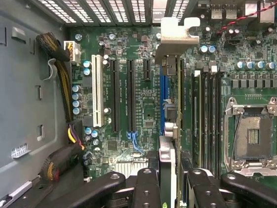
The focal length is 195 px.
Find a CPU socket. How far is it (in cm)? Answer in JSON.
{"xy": [253, 137], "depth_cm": 25.2}
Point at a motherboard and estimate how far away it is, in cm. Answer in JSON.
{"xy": [128, 140], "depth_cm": 24.7}
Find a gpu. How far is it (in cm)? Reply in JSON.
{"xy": [168, 150], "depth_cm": 14.2}
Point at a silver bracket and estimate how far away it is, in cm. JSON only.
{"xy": [177, 34], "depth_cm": 11.6}
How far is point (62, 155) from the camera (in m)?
0.181
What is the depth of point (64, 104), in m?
0.234
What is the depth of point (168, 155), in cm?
14.0
